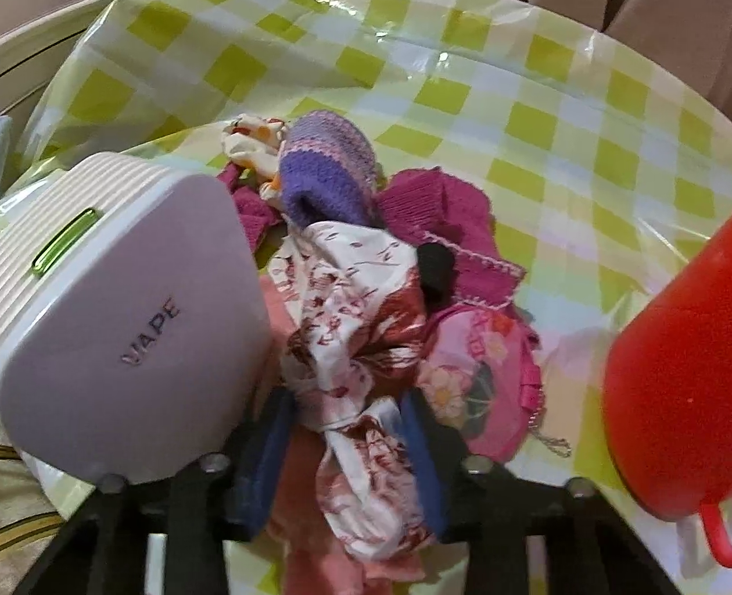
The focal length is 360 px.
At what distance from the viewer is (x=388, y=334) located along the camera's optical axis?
12.4 cm

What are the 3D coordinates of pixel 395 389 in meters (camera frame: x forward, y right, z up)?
(0.126, 0.011, -0.033)

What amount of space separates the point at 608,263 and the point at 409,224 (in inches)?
6.92

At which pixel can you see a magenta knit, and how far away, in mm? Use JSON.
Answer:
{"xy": [435, 202], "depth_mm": 194}

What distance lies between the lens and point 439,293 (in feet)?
0.573

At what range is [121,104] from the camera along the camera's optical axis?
260 millimetres

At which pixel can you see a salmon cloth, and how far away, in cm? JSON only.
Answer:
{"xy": [336, 574], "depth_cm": 8.2}

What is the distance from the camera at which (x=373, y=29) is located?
0.382m

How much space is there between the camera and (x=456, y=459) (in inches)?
3.20

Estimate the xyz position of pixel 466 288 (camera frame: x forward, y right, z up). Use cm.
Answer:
(18.0, 5.2, 0.5)

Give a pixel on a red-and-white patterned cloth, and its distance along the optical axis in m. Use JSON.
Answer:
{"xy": [348, 312], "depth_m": 0.118}

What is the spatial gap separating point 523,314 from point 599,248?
12.5 centimetres

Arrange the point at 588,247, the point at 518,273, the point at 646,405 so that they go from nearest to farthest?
the point at 646,405 → the point at 518,273 → the point at 588,247

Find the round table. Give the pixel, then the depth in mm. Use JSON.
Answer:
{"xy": [575, 114], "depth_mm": 334}

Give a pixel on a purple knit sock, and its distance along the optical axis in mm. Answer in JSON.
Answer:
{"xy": [332, 167], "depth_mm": 192}

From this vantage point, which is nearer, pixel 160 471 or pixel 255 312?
pixel 160 471

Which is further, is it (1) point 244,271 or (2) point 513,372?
(2) point 513,372

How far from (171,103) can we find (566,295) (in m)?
0.406

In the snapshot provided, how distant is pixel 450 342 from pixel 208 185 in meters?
0.105

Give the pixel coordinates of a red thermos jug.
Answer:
(702, 336)

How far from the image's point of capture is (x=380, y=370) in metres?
0.124

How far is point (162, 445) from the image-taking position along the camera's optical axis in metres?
0.085

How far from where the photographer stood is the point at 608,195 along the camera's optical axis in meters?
0.310
